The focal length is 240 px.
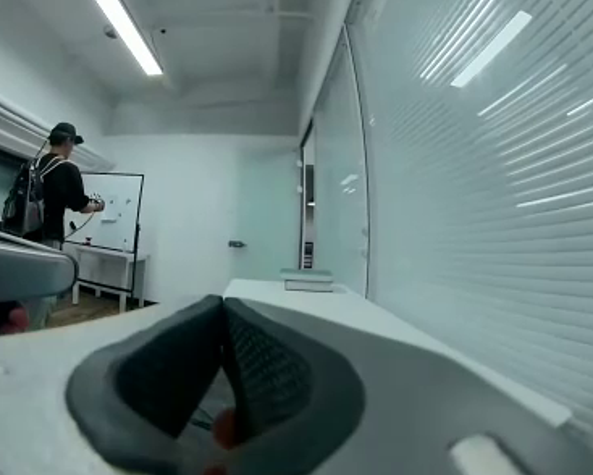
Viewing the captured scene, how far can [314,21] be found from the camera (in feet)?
6.19

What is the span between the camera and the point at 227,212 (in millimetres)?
3104

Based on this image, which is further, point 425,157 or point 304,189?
point 304,189

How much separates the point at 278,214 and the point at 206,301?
310.3 centimetres

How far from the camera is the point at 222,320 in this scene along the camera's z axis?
10.8 cm

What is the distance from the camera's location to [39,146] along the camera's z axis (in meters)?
1.73

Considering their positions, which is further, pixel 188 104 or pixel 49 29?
pixel 188 104

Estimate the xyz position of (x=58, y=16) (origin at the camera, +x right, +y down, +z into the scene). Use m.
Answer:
(-2.543, -2.398, 1.121)

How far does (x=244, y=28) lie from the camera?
2156mm

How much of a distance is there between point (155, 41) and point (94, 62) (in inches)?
41.59

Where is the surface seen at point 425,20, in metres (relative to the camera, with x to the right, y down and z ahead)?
(0.453, -0.616, 0.564)

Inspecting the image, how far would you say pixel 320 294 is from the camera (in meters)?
1.17

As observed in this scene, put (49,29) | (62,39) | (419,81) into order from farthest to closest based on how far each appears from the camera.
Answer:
(62,39) > (49,29) > (419,81)

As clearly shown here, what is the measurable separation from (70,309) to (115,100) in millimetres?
3369

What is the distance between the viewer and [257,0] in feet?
5.88

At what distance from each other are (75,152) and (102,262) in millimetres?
1556

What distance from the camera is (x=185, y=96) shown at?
3039mm

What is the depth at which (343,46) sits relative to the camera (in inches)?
52.74

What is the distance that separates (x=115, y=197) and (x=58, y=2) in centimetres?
244.7

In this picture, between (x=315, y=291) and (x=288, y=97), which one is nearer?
(x=315, y=291)

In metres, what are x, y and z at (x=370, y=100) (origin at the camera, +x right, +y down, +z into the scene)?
(0.379, -0.610, 1.051)

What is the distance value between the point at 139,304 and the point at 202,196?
175.7cm

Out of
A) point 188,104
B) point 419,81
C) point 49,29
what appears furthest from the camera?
point 188,104
